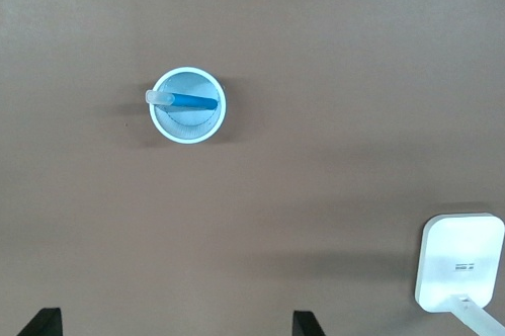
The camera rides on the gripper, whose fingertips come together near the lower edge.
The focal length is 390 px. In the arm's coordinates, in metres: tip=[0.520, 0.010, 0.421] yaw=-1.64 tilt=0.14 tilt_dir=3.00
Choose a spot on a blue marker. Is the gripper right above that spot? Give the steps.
Blue marker: pixel (186, 101)
Going straight down, the gripper lands at: (199, 144)
Offset right in the image ≈ -0.015 m
Offset up in the image ≈ 0.066 m
Image right, in the arm's axes = (cos(yaw), sin(yaw)) = (cos(-1.64), sin(-1.64)) = (-0.069, -0.998)
Image up, in the arm's axes = (-sin(yaw), cos(yaw)) = (0.998, -0.069)
Move = offset right · image right + offset up · image up = -0.015 · (-0.069, -0.998) + 0.066 · (0.998, -0.069) = (0.067, 0.010) m
Target = tip + move = (0.520, 0.010) + (0.067, 0.010) = (0.587, 0.020) m
Distance to move = √(0.067² + 0.010²) = 0.068 m
Lined up (within 0.02 m)? 0.068 ≥ 0.02, so no
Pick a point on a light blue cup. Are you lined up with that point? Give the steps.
Light blue cup: pixel (189, 129)
Going straight down, the gripper lands at: (199, 144)
Offset right in the image ≈ -0.013 m
Offset up in the image ≈ 0.025 m
Image right, in the arm's axes = (cos(yaw), sin(yaw)) = (cos(-1.64), sin(-1.64)) = (-0.069, -0.998)
Image up, in the arm's axes = (-sin(yaw), cos(yaw)) = (0.998, -0.069)
Move = offset right · image right + offset up · image up = -0.013 · (-0.069, -0.998) + 0.025 · (0.998, -0.069) = (0.026, 0.011) m
Target = tip + move = (0.520, 0.010) + (0.026, 0.011) = (0.546, 0.021) m
Distance to move = √(0.026² + 0.011²) = 0.028 m
Lined up (within 0.02 m)? 0.028 ≥ 0.02, so no
